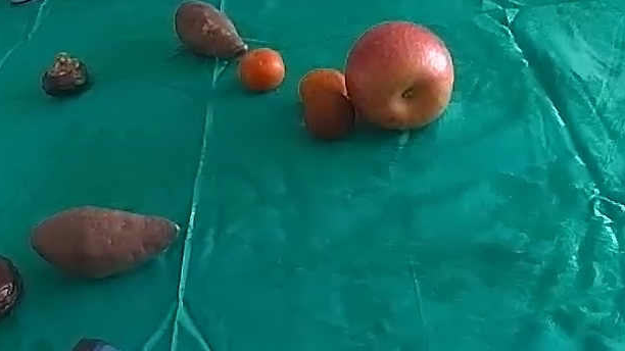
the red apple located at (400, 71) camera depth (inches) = 14.4
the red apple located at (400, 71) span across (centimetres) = 6.4
